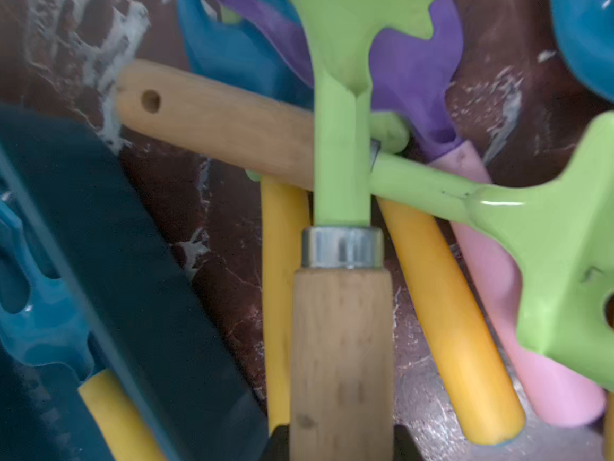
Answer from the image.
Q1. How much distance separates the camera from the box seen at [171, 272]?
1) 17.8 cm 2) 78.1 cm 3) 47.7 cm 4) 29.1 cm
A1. 1

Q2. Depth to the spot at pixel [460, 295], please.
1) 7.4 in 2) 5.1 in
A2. 2

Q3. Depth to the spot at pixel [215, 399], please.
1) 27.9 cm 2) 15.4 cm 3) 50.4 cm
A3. 2

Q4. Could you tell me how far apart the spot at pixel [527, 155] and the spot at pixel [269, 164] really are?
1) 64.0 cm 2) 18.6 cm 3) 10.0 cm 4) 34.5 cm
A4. 3

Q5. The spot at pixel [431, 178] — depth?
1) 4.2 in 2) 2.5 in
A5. 1

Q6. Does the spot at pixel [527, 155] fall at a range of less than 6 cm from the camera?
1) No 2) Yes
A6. 1

